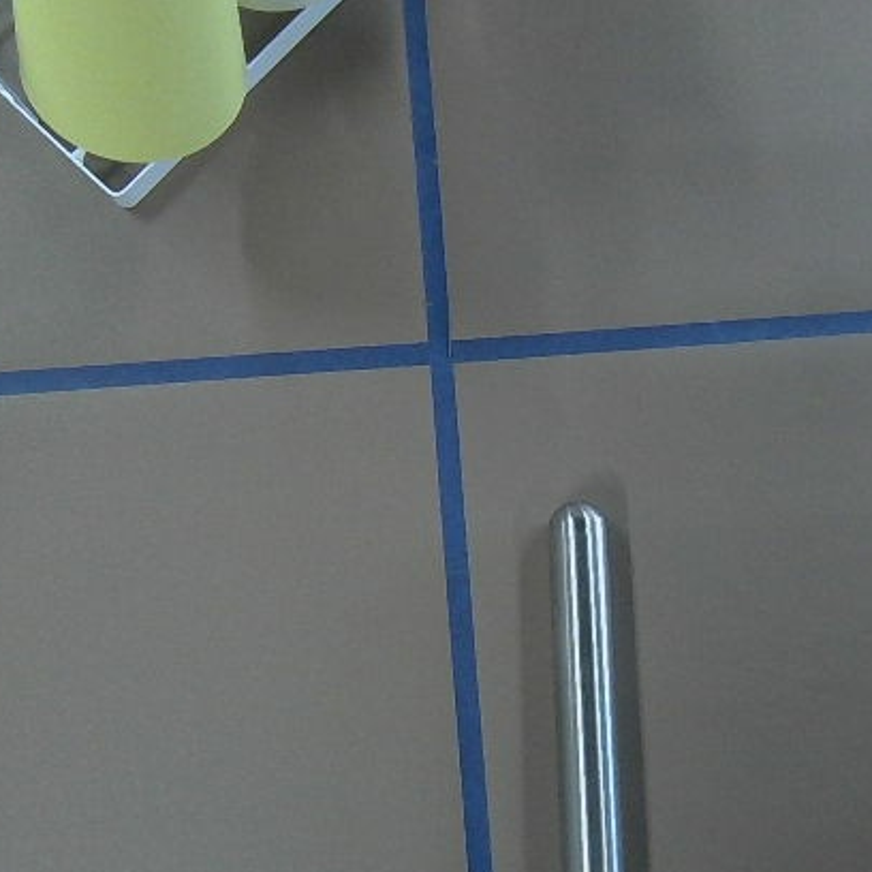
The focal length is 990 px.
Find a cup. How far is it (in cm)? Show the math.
Position in the image: (131, 48)
Edge pixels: (20, 63), (244, 63)
Apparent span = 244 - 20 = 224 px
Actual span ≈ 7.2 cm
Depth = focal length · actual span / apparent span = 990 · 7.2 / 224 = 31.8 cm
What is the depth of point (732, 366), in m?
0.427
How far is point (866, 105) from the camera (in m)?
0.440
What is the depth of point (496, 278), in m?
0.428
